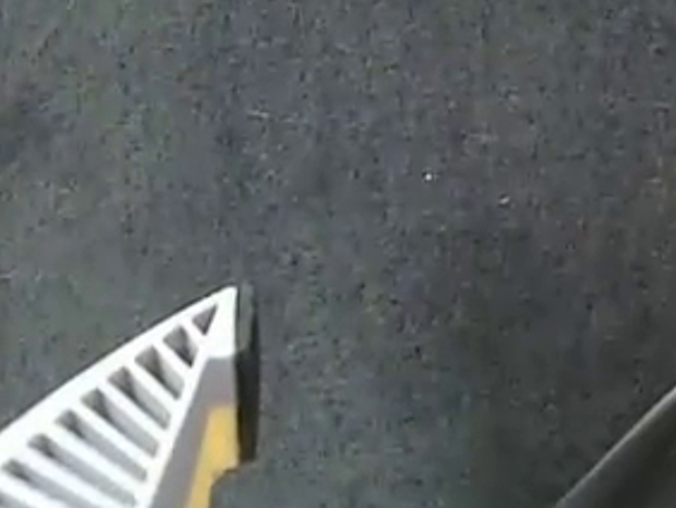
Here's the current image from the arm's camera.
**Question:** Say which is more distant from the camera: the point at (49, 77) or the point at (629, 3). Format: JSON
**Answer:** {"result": "point at (49, 77)"}

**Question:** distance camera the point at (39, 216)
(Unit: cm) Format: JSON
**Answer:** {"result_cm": 18.1}

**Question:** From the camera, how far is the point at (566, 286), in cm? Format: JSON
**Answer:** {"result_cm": 15.5}

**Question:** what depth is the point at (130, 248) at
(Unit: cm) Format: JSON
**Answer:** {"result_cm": 17.5}

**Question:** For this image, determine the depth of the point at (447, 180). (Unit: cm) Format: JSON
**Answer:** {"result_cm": 16.2}

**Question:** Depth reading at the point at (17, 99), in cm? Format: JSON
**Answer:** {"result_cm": 18.6}

